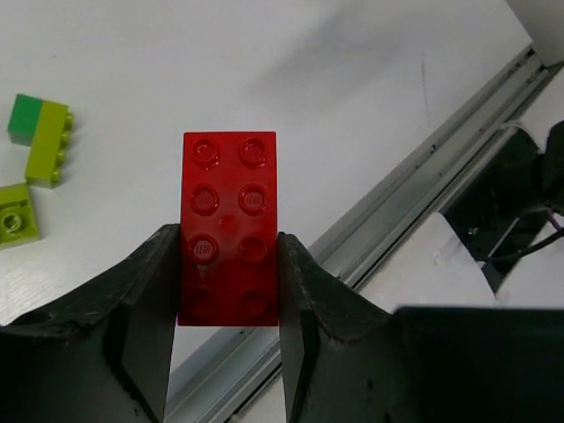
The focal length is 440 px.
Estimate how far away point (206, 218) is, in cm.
14.4
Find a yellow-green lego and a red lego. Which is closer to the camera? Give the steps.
Yellow-green lego: pixel (52, 135), depth: about 34.1 cm
Red lego: pixel (230, 288), depth: about 9.2 cm
Compare the depths: 9.2 < 34.1
Closer to the camera: red lego
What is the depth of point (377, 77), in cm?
52.2
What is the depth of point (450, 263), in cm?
49.2
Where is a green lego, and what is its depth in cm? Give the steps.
Position in the image: (7, 204)
Endpoints: (4, 187), (16, 244)
Size in the image = sqrt((16 - 4)^2 + (244 - 187)^2) = 58 px
Physical size: about 4.5 cm
Depth = focal length * physical size / size in the image = 440 * 4.5 / 58 = 34.1 cm
